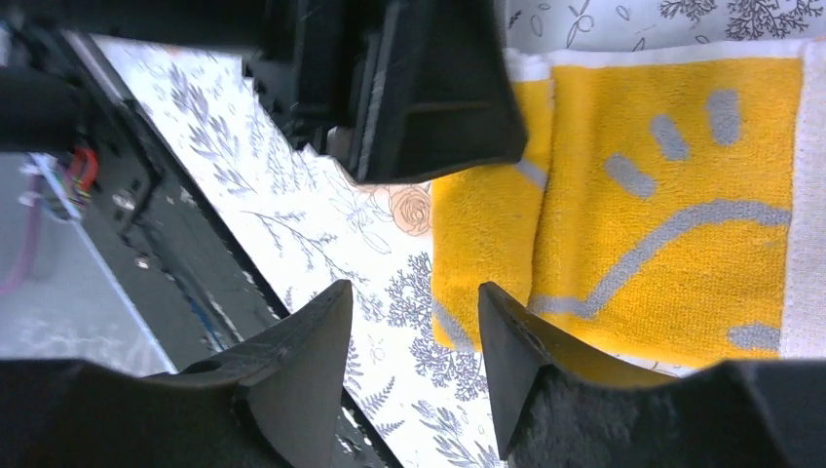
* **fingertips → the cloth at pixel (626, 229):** 9 centimeters.
